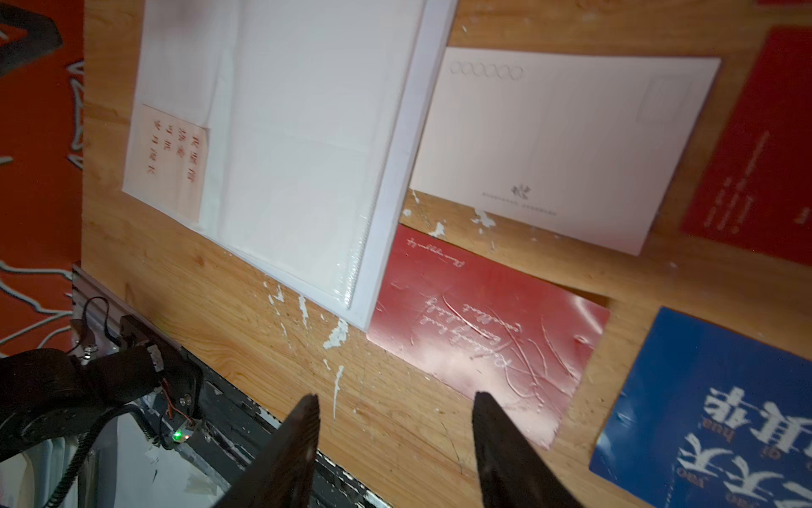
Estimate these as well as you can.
Assuming the lens faces north, is the red script card seen at <487, 329> east or west of the blue card seen at <711, 409>?
West.
Were the photo reflected across its horizontal midline, where would the blue card seen at <711, 409> end up, left or right?
Right.
Of the two sideways gaps around the plain white card seen at <563, 145>, is the gap to the left border the smaller one?
No.
